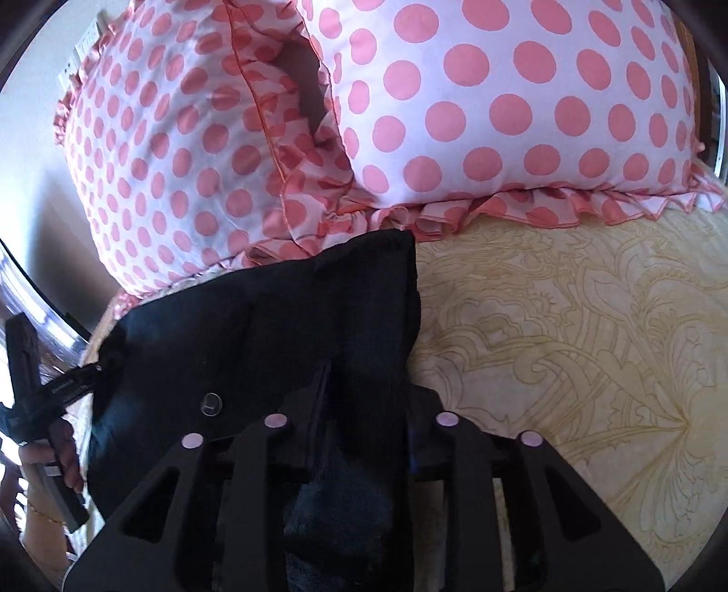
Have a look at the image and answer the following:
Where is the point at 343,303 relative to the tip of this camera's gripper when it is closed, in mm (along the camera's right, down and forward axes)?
(-11, -33, 11)

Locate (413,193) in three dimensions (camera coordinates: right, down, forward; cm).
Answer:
(3.7, -7.6, 19.5)

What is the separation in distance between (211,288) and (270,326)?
0.223 feet

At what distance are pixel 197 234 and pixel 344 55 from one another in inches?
8.57

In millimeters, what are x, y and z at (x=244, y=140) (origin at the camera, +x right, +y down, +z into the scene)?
(-107, -141, 210)

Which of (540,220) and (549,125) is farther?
(540,220)

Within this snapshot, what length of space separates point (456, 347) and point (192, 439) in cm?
12.2

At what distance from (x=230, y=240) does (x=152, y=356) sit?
14.2cm

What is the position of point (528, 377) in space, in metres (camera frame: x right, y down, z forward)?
(0.077, 0.038, 0.111)

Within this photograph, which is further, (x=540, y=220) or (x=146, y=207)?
(x=146, y=207)

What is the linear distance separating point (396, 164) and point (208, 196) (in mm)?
177

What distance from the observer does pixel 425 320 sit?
0.498ft

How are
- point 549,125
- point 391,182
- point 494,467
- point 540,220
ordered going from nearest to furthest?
1. point 494,467
2. point 549,125
3. point 540,220
4. point 391,182

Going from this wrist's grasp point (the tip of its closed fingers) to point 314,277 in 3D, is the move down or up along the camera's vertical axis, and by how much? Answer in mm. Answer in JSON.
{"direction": "up", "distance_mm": 47}

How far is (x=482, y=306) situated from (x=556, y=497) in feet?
0.364

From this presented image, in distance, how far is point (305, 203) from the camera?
0.736 feet

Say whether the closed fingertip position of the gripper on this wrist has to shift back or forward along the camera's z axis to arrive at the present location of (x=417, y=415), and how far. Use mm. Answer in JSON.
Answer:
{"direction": "back", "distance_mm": 45}

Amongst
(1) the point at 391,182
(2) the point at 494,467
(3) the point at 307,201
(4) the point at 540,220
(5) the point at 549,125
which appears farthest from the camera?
(3) the point at 307,201

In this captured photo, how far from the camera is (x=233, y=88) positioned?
0.603 feet

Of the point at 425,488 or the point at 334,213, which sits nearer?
the point at 425,488

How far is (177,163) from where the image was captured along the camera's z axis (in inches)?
8.22

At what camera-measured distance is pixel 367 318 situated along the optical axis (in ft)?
0.427

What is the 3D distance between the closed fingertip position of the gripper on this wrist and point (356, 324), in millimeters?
24

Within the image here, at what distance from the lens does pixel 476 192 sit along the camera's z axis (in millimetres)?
182

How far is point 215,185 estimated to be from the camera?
22.3 centimetres

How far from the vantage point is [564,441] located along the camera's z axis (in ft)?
0.278

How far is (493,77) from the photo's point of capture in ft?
0.378
